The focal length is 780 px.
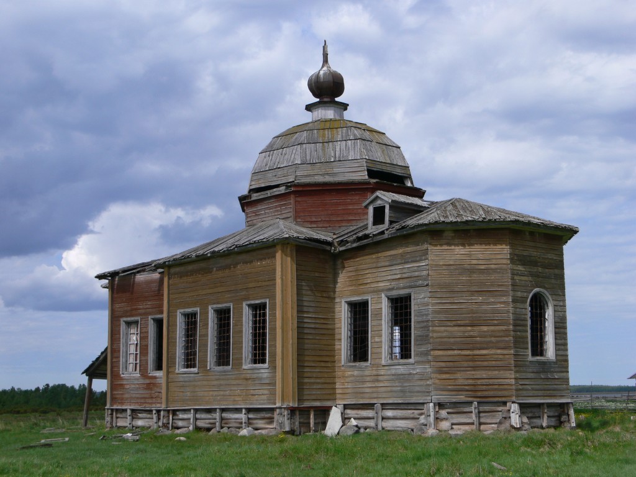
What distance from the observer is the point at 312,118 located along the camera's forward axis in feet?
105

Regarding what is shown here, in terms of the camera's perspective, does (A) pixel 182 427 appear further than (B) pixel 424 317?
Yes

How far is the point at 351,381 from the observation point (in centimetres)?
2300

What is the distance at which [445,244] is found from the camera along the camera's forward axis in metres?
21.3

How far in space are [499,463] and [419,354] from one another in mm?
5730

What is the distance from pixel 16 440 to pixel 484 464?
18.8m

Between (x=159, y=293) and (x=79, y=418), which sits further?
(x=79, y=418)

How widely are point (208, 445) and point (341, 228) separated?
8763mm

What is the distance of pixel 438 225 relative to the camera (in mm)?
21109

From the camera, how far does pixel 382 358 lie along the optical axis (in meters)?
22.3

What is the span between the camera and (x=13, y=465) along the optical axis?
18125 millimetres

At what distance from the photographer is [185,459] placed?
18.3 m

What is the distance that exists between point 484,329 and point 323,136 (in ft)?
35.1

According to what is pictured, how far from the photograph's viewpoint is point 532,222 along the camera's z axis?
70.3ft

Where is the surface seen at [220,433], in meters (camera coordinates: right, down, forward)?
(-2.93, 5.87, 23.64)

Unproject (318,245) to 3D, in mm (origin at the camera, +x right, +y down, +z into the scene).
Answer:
(9, 196, 23625)

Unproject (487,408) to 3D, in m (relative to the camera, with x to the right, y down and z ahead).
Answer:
(4.43, 4.43, 20.47)

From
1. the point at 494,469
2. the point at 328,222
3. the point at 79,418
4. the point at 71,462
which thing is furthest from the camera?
the point at 79,418

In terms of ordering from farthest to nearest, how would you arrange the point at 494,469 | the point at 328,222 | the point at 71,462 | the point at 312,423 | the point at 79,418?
1. the point at 79,418
2. the point at 328,222
3. the point at 312,423
4. the point at 71,462
5. the point at 494,469

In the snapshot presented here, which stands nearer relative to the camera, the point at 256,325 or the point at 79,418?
the point at 256,325

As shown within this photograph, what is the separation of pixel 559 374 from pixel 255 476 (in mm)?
10073

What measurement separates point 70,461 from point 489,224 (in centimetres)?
1231

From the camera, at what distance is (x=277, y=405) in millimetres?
22422
